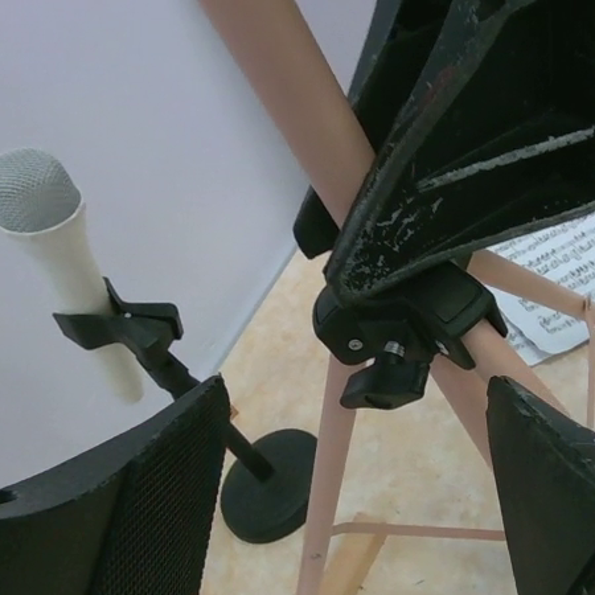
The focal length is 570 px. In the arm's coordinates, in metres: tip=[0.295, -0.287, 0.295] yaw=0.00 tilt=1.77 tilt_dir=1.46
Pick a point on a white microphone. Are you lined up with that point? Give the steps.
White microphone: pixel (32, 191)
Going straight down, the gripper lands: below the picture
Error right in the picture ≈ -0.164 m
Error up in the picture ≈ 0.175 m
Picture right, in the arm's axes = (cos(yaw), sin(yaw)) = (cos(0.00), sin(0.00)) = (1.000, 0.000)
Picture up, in the arm's axes = (-sin(yaw), cos(yaw)) = (0.000, 1.000)
Move = error right × picture right + error up × picture up = -0.164 × (1.000, 0.000) + 0.175 × (0.000, 1.000) = (-0.164, 0.175) m
Goal = tip + move = (0.295, -0.287) + (-0.164, 0.175) = (0.131, -0.112) m
Distance to move = √((-0.164)² + 0.175²) = 0.240 m
Lined up (within 0.02 m)? 0.240 ≥ 0.02, so no
